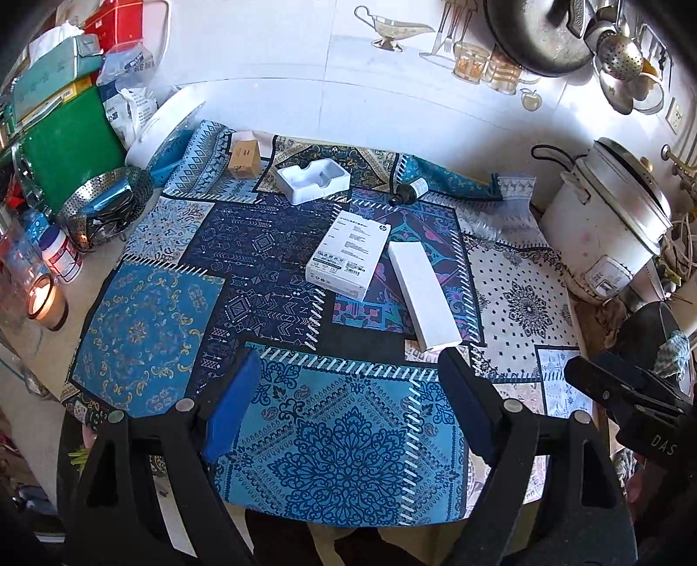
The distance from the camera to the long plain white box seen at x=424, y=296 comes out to 31 centimeters.
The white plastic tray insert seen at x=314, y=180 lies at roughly 42 centimeters from the camera.
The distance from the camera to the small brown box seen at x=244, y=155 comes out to 37 centimeters.
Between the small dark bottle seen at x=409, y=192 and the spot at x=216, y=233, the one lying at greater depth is the small dark bottle seen at x=409, y=192.
